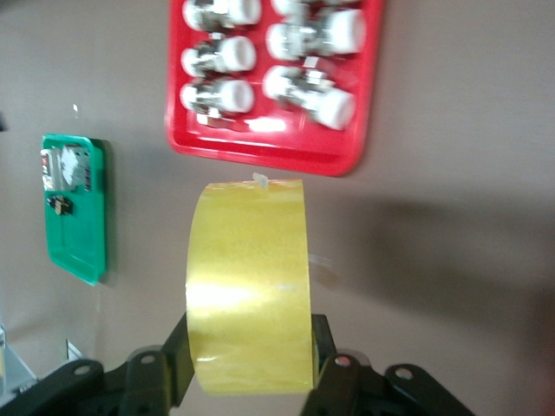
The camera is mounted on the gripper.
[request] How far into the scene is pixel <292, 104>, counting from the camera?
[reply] around 39.8 centimeters
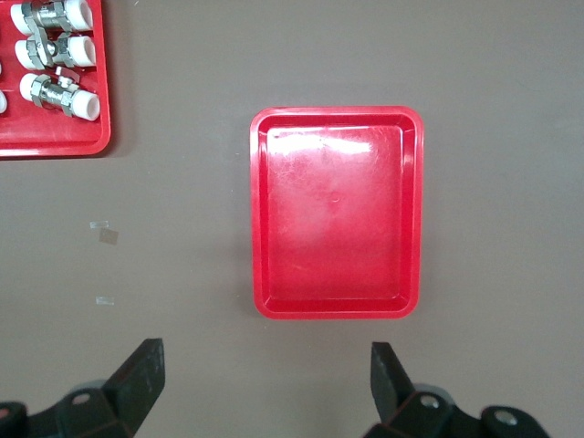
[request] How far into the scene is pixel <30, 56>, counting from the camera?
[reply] around 50.5 centimeters
